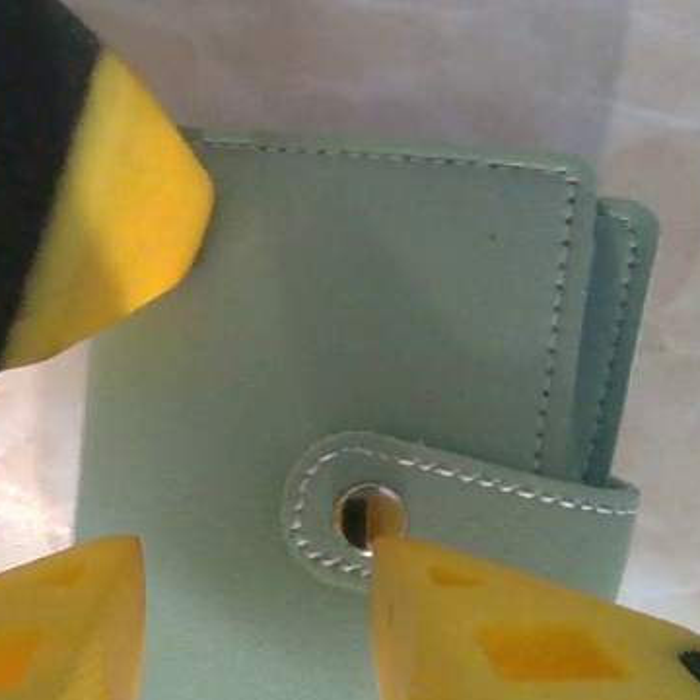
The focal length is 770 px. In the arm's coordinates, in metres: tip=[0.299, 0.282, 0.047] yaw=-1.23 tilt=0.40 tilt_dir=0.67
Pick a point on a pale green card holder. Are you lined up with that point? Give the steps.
Pale green card holder: at (411, 298)
Where the gripper would land: (272, 531)
Offset right in the image ≈ 0.019 m
Offset up in the image ≈ 0.033 m
Image right, in the arm's axes = (cos(yaw), sin(yaw)) = (cos(-1.23), sin(-1.23)) = (0.334, -0.942)
Image up, in the arm's axes = (-sin(yaw), cos(yaw)) = (0.942, 0.334)
Move = offset right × image right + offset up × image up = 0.019 × (0.334, -0.942) + 0.033 × (0.942, 0.334) = (0.037, -0.007) m
Target = tip + move = (0.299, 0.282) + (0.037, -0.007) = (0.336, 0.275) m
Distance to move = √(0.037² + (-0.007)²) = 0.038 m
Lined up (within 0.02 m)? 0.038 ≥ 0.02, so no
